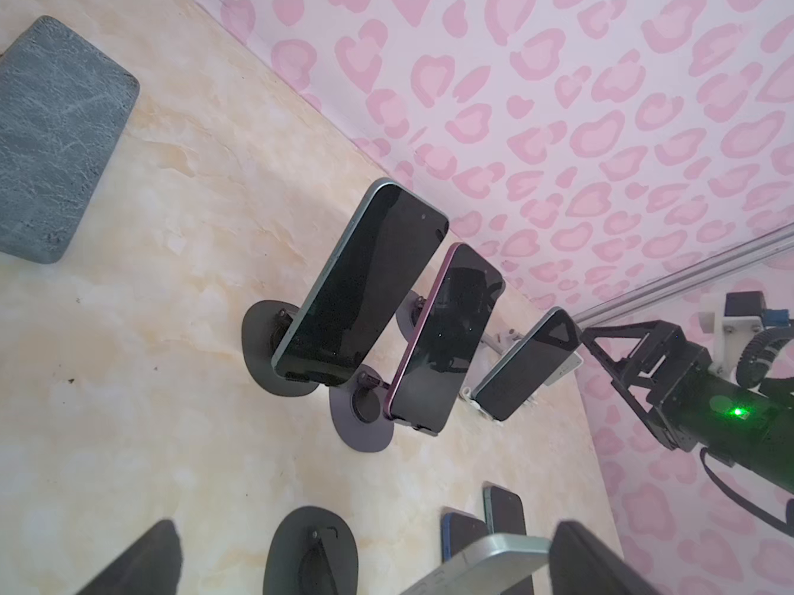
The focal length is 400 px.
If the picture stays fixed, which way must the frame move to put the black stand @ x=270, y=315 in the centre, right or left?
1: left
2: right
1: left
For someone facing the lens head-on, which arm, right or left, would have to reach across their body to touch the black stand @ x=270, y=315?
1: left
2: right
1: left
